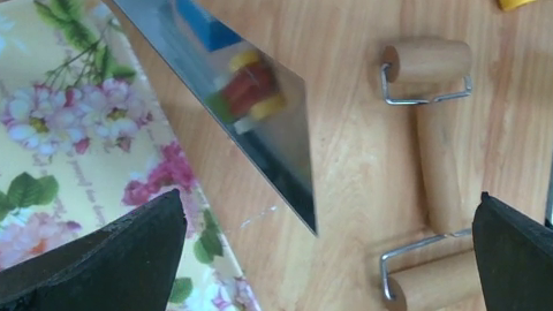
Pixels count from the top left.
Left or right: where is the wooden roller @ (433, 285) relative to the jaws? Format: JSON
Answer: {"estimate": "right"}
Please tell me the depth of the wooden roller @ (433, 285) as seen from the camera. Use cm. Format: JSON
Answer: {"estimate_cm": 32.2}
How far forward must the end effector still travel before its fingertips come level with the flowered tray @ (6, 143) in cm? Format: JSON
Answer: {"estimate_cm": 7.6}
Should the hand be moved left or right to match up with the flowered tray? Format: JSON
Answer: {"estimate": "left"}
